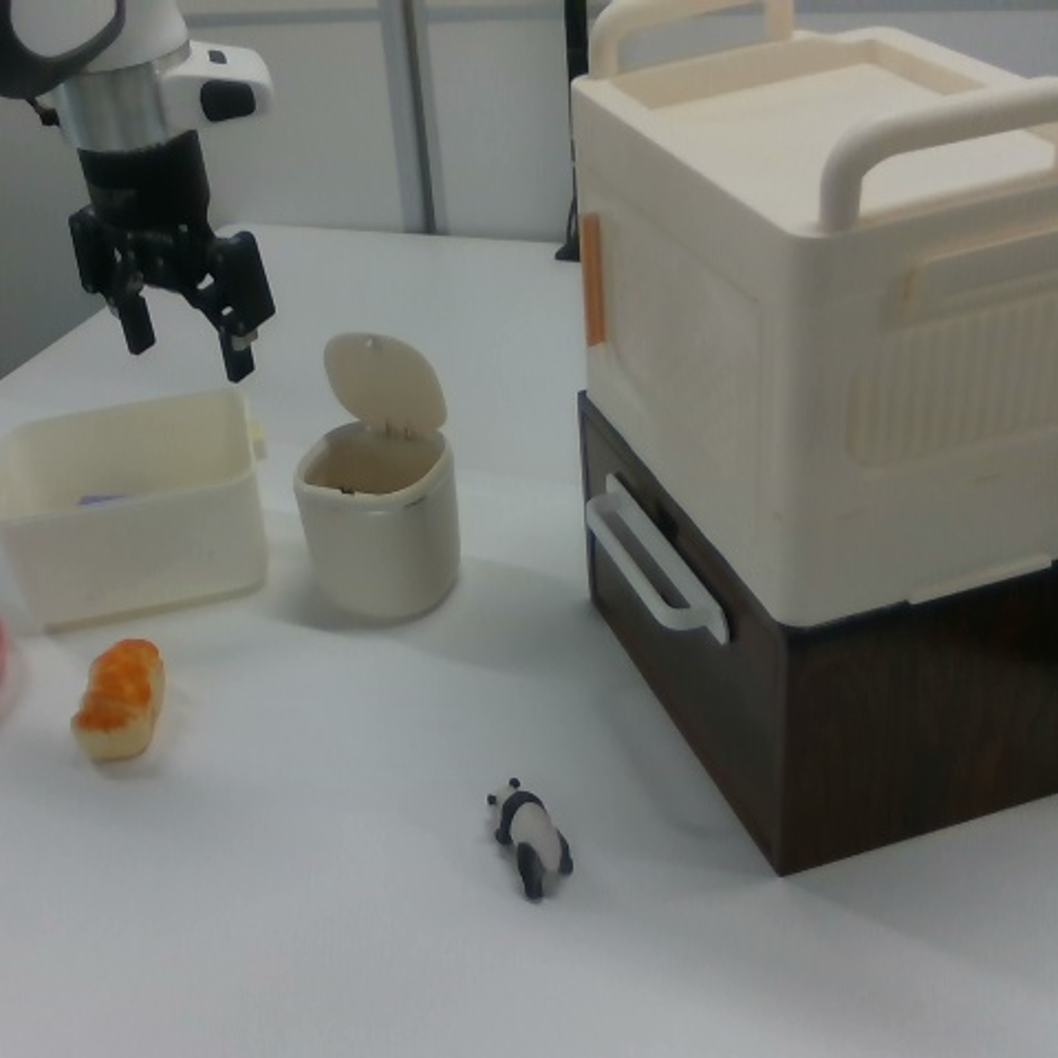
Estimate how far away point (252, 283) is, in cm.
84.9
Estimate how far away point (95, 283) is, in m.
0.918
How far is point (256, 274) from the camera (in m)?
0.851
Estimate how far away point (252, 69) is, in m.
0.799
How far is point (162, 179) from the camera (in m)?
0.812
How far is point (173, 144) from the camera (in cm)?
82.2
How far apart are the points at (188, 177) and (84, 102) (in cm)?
7.8
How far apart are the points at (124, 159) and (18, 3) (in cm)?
15.0
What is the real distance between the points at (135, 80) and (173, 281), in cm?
13.6
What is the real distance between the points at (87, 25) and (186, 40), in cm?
9.8
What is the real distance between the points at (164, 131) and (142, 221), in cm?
6.0
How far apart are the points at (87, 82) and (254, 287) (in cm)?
15.9
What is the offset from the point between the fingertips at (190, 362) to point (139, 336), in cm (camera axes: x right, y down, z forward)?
-3.8, -2.0, 1.3
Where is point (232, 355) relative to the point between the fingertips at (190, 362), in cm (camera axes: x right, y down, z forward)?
3.4, 0.1, -4.2
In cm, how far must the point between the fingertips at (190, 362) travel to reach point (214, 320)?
6.7
